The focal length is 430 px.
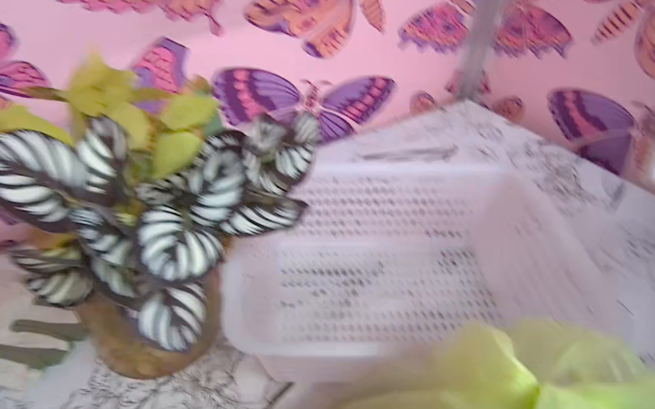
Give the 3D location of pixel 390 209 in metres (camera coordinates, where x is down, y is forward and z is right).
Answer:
(0.007, 0.578, 0.079)

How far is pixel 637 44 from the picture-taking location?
723 mm

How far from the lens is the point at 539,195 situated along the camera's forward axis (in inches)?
20.41

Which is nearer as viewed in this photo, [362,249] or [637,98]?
[362,249]

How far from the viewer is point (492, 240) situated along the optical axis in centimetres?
57.4

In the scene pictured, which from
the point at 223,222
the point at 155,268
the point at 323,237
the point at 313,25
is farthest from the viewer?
the point at 313,25

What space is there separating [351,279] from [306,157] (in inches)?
8.15

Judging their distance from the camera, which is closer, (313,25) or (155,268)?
(155,268)

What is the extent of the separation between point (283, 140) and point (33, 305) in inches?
14.37

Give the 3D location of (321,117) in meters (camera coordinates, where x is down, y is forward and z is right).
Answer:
(-0.149, 0.805, -0.016)

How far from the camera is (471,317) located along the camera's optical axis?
1.654ft

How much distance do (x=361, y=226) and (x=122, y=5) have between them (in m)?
0.401

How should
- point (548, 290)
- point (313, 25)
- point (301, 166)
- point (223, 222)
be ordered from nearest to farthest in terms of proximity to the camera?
point (223, 222)
point (301, 166)
point (548, 290)
point (313, 25)

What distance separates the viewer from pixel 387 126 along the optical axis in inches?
33.28

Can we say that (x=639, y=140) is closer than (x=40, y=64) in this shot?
No

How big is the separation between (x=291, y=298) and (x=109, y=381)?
0.209m

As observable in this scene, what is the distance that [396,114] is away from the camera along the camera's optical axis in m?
0.921

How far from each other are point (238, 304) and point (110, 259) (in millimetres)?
169

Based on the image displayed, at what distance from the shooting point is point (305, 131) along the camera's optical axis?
37.0cm

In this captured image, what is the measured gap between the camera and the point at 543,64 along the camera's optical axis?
2.806 feet

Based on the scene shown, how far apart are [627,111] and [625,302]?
14.39 inches

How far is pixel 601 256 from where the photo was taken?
23.58 inches

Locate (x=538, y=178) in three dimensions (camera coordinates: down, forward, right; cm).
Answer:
(-3.8, 73.3, 33.9)
